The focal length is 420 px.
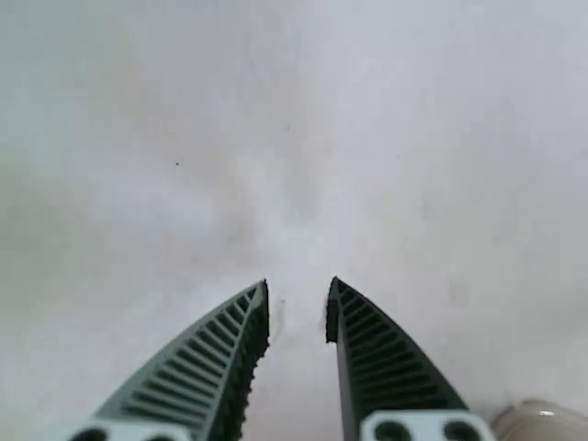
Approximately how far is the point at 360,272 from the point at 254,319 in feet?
0.254

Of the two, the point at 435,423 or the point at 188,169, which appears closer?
the point at 435,423

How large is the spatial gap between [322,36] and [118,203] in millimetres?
97

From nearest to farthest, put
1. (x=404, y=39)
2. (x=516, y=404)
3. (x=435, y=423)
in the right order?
(x=435, y=423) → (x=404, y=39) → (x=516, y=404)

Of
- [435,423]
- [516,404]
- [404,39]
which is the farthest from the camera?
[516,404]

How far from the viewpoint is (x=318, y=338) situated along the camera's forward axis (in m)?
0.187

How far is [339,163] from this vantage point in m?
0.157

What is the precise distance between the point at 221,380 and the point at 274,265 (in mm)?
89

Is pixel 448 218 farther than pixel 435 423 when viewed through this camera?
Yes

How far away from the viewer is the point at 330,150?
6.12 inches

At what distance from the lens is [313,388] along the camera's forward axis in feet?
0.647

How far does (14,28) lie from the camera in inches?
5.40

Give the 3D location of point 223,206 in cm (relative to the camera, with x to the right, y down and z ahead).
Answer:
(-2.4, -0.4, 16.2)

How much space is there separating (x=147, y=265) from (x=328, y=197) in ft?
0.257

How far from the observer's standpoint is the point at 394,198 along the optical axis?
0.164 metres

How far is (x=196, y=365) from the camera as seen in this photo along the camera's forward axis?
3.44 inches

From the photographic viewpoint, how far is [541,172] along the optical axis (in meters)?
0.162

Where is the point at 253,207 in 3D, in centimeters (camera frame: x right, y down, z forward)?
(-1.2, -0.3, 16.3)

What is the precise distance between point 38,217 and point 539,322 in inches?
8.51

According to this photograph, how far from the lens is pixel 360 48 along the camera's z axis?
5.64 inches

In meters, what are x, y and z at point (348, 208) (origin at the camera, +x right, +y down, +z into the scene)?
(0.025, -0.003, 0.164)

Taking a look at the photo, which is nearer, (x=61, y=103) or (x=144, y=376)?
(x=144, y=376)
